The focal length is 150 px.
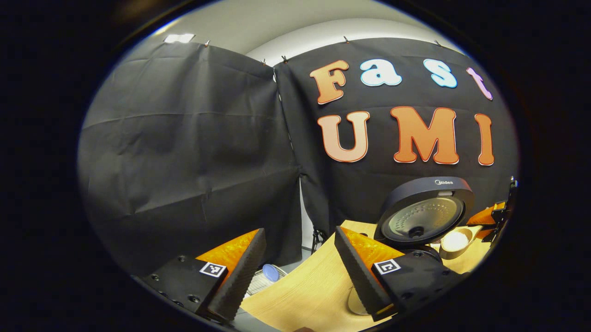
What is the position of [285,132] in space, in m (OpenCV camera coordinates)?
(-0.078, -0.295, 1.045)

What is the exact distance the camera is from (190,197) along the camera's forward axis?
1.461 ft

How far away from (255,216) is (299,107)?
2.886ft

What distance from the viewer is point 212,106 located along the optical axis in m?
0.559

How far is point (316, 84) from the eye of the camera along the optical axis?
85.5cm

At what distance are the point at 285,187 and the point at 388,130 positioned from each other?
0.735 meters

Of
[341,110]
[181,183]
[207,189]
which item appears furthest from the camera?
[341,110]

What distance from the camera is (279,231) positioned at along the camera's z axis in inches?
37.79

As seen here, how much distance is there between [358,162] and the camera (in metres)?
0.792

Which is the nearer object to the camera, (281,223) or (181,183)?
(181,183)

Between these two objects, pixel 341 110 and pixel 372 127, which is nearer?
pixel 372 127

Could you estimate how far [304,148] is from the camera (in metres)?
1.035

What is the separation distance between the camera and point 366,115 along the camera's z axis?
679 mm

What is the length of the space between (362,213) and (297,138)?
0.734m

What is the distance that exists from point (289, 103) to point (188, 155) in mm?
835

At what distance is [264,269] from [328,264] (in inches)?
38.33

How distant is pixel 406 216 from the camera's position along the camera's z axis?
0.234 meters

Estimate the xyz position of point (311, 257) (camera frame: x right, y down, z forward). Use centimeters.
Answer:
(6.4, 41.8, 49.5)

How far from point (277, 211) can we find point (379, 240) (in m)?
0.715

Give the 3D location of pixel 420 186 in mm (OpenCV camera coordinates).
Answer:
(211, 37, 180)

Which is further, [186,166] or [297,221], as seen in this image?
[297,221]

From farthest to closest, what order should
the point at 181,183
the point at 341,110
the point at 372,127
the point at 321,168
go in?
1. the point at 321,168
2. the point at 341,110
3. the point at 372,127
4. the point at 181,183

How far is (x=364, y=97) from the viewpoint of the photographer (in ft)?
2.176
